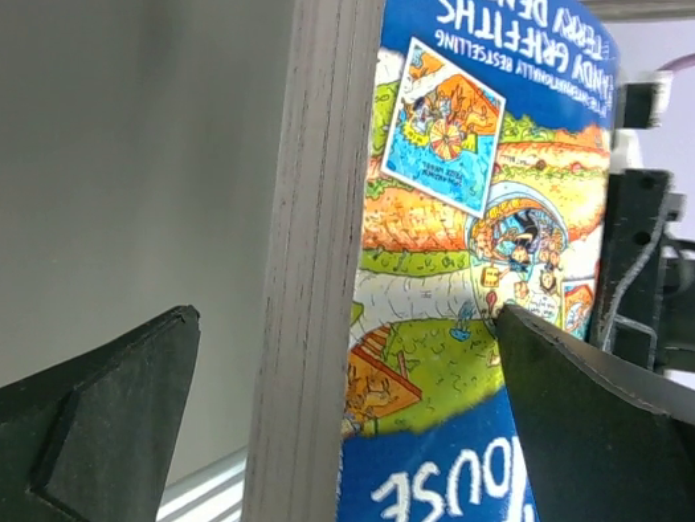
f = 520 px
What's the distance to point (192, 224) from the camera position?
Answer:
I'd say 15.0in.
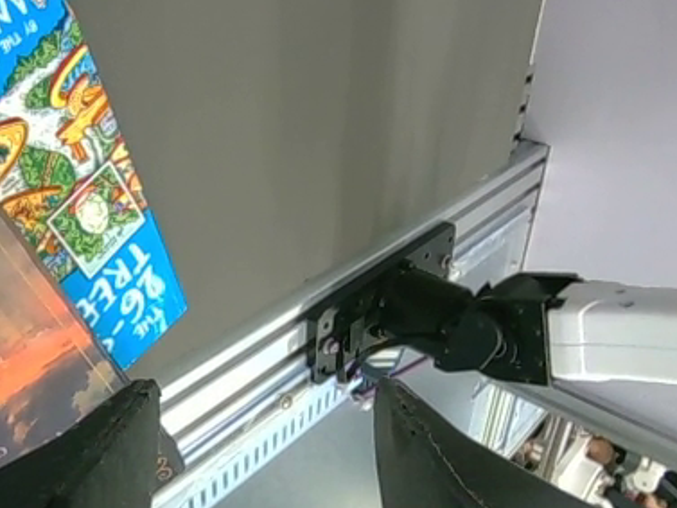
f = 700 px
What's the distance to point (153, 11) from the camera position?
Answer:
I'd say 12.1in.
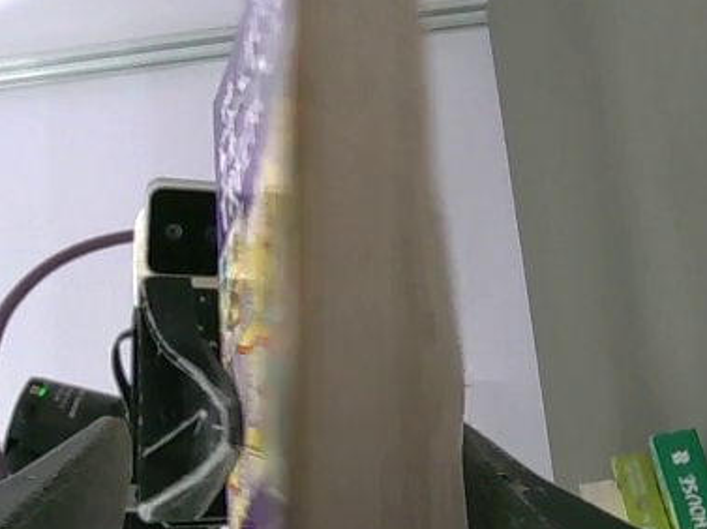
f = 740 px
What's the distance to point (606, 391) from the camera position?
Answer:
I'd say 25.2in.
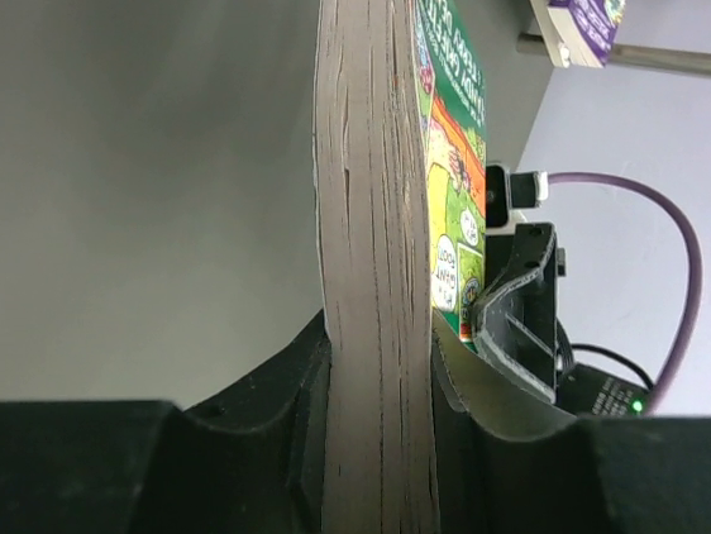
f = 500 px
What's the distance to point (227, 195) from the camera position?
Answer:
I'd say 13.9in.
